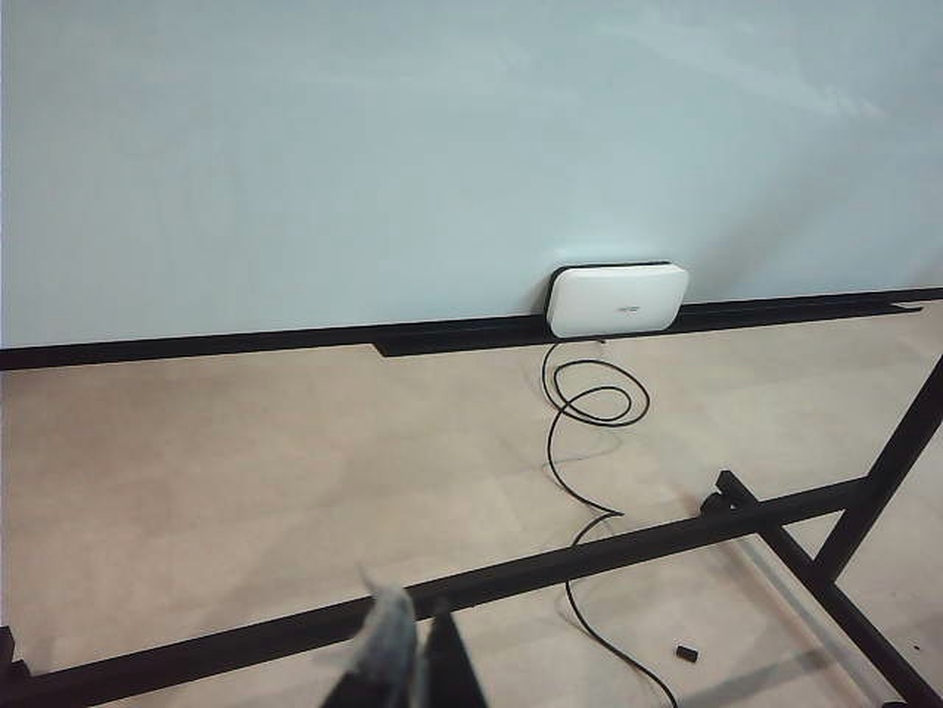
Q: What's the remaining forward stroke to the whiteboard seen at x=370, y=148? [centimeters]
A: 40.0
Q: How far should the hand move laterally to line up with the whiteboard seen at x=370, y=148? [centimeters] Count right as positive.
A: -7.2
